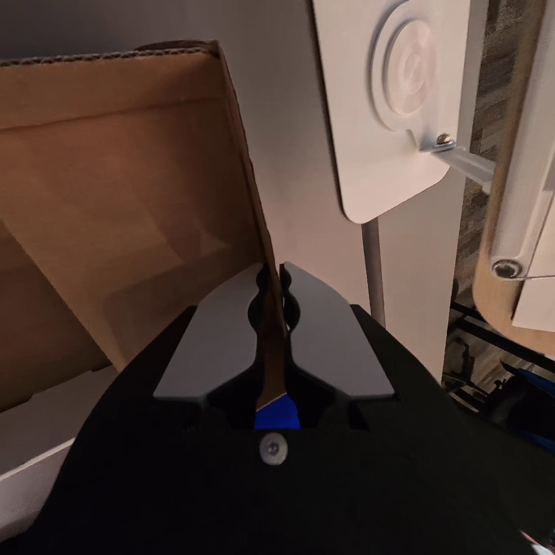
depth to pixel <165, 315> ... 13.2 cm.
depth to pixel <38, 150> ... 8.8 cm.
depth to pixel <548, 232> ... 11.6 cm.
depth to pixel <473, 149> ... 144.1 cm.
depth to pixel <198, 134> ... 10.6 cm.
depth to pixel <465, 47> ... 23.7 cm.
